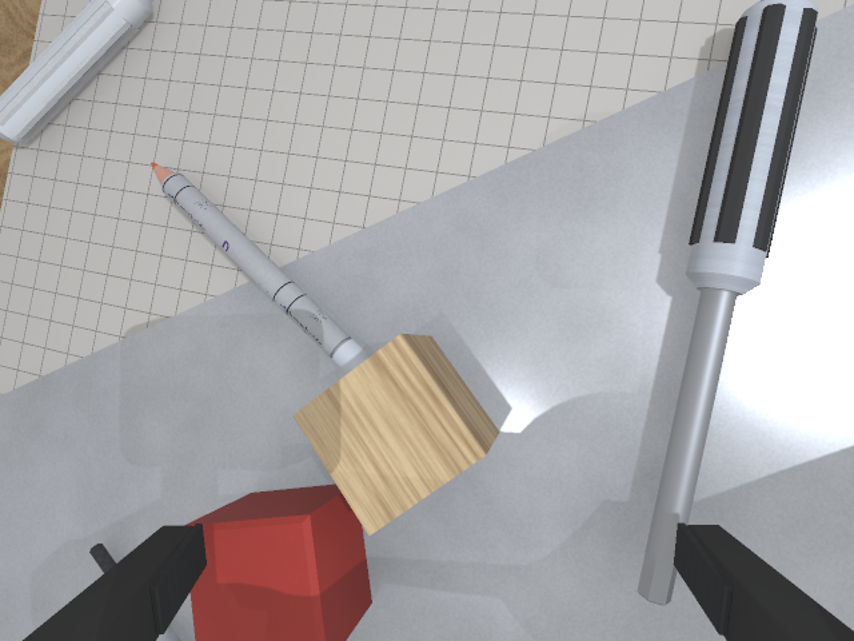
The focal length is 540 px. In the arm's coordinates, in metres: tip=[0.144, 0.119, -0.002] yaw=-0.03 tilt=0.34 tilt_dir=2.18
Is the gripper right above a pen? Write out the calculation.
Pen: at (262, 270)
Where the gripper would land: (462, 501)
Gap right in the image ~ -0.056 m
Gap up in the image ~ 0.064 m
Image right, in the arm's axes = (cos(yaw), sin(yaw)) = (cos(-0.03), sin(-0.03)) = (1.000, -0.030)
Image up, in the arm's axes = (-sin(yaw), cos(yaw)) = (0.030, 1.000)
Move = gap right * image right + gap up * image up = -0.056 * (1.000, -0.030) + 0.064 * (0.030, 1.000) = (-0.054, 0.066) m
New position = tip + move = (0.144, 0.119) + (-0.054, 0.066) = (0.090, 0.185) m
Length of the move = sqrt((-0.054)**2 + 0.066**2) = 0.085 m
Lined up (within 0.02 m)? 0.085 >= 0.02, so no
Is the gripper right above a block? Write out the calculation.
Block: at (396, 429)
Where the gripper would land: (462, 501)
Gap right in the image ~ -0.009 m
Gap up in the image ~ 0.024 m
Image right, in the arm's axes = (cos(yaw), sin(yaw)) = (cos(-0.03), sin(-0.03)) = (1.000, -0.030)
Image up, in the arm's axes = (-sin(yaw), cos(yaw)) = (0.030, 1.000)
Move = gap right * image right + gap up * image up = -0.009 * (1.000, -0.030) + 0.024 * (0.030, 1.000) = (-0.008, 0.024) m
New position = tip + move = (0.144, 0.119) + (-0.008, 0.024) = (0.136, 0.143) m
Length of the move = sqrt((-0.008)**2 + 0.024**2) = 0.025 m
Lined up (within 0.02 m)? 0.025 >= 0.02, so no
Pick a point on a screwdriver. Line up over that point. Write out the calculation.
Screwdriver: at (730, 241)
Where the gripper would land: (462, 501)
Gap right in the image ~ 0.065 m
Gap up in the image ~ 0.066 m
Image right, in the arm's axes = (cos(yaw), sin(yaw)) = (cos(-0.03), sin(-0.03)) = (1.000, -0.030)
Image up, in the arm's axes = (-sin(yaw), cos(yaw)) = (0.030, 1.000)
Move = gap right * image right + gap up * image up = 0.065 * (1.000, -0.030) + 0.066 * (0.030, 1.000) = (0.067, 0.064) m
New position = tip + move = (0.144, 0.119) + (0.067, 0.064) = (0.211, 0.183) m
Length of the move = sqrt(0.067**2 + 0.064**2) = 0.093 m
Lined up to begin with (within 0.02 m)? 0.093 >= 0.02, so no
